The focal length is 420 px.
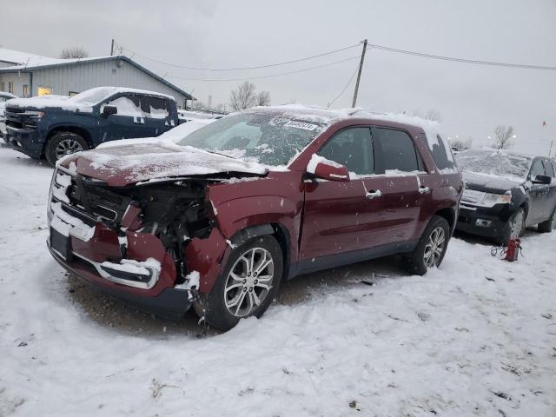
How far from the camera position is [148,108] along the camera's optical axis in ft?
32.7

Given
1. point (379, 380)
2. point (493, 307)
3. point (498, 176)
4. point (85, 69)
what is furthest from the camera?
point (85, 69)

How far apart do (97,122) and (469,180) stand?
768 centimetres

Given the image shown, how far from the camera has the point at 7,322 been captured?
2.90m

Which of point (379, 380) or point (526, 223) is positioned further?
point (526, 223)

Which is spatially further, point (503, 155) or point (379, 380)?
point (503, 155)

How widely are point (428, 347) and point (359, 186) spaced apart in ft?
5.00

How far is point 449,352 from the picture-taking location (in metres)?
3.36

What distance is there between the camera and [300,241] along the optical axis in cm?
352

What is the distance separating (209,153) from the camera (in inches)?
145

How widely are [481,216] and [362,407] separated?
5792 millimetres

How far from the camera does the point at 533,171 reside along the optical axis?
8.27 metres

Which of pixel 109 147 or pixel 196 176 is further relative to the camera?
pixel 109 147

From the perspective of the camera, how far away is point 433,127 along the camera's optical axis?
213 inches

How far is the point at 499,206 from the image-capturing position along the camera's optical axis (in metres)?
7.28

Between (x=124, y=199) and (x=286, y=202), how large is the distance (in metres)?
1.20

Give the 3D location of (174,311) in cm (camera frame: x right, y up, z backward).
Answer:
(-71, -71, -286)

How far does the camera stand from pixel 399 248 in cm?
478

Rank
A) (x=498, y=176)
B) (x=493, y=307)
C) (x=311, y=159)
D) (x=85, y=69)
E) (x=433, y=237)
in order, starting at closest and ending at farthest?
(x=311, y=159)
(x=493, y=307)
(x=433, y=237)
(x=498, y=176)
(x=85, y=69)

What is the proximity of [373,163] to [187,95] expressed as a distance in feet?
82.3

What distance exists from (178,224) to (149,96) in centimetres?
809

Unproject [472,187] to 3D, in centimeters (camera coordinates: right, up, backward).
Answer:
(352, 39, -758)

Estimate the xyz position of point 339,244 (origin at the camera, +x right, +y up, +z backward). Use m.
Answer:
(0.58, -0.34, -3.93)
